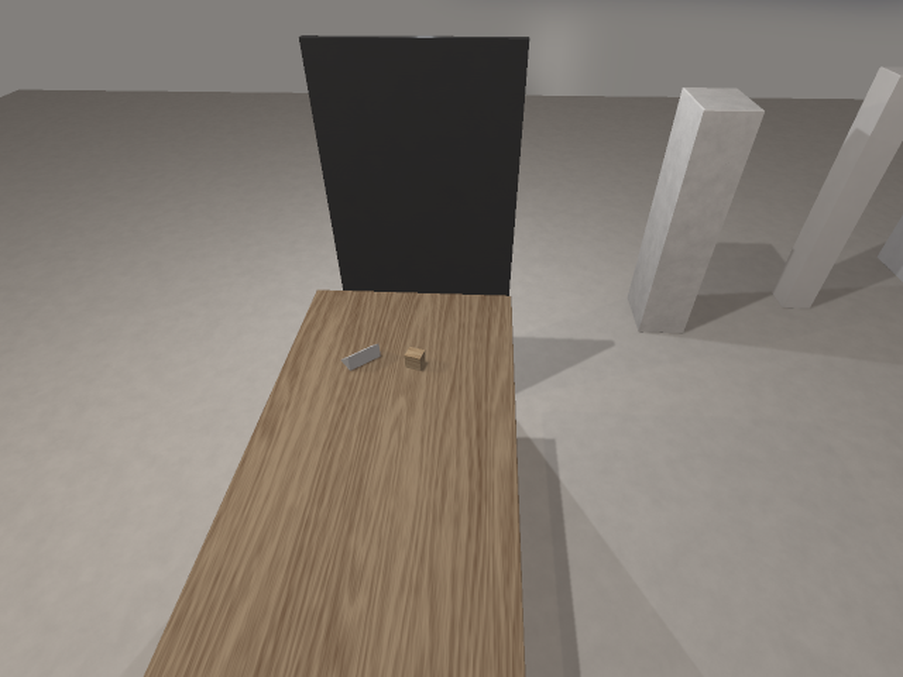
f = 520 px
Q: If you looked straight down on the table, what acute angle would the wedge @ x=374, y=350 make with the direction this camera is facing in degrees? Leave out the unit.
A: 53
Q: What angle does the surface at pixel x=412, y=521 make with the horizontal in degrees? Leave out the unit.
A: 0
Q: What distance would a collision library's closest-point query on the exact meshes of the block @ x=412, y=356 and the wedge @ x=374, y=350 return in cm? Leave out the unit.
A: 6.9
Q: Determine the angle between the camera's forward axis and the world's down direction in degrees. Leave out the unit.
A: 49
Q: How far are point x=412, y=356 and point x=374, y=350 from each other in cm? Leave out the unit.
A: 9.5
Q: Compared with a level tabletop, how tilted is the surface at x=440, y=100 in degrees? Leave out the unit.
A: 90
